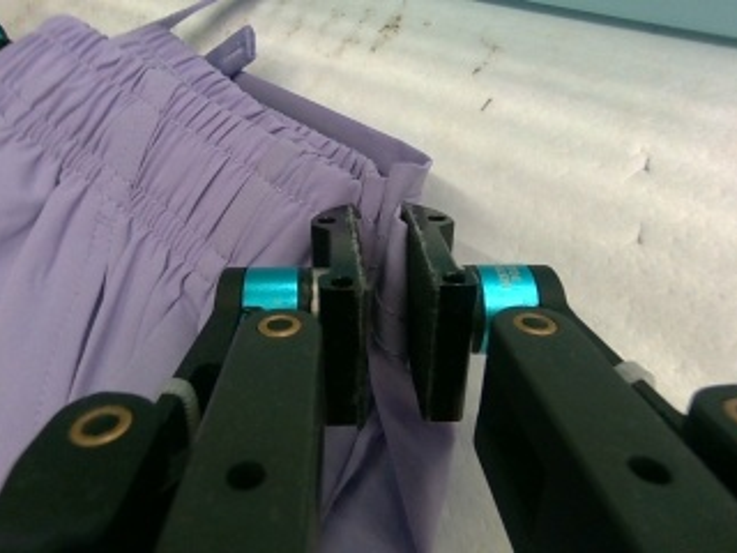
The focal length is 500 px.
straight-line distance pixel (284, 86) to pixel (33, 300) (millimetres): 94
depth to pixel (420, 473) (millimetres): 89
real distance pixel (579, 125) to pixel (420, 473) (millimetres): 93
nearest to cam (pixel (579, 125)|pixel (284, 86)): pixel (579, 125)
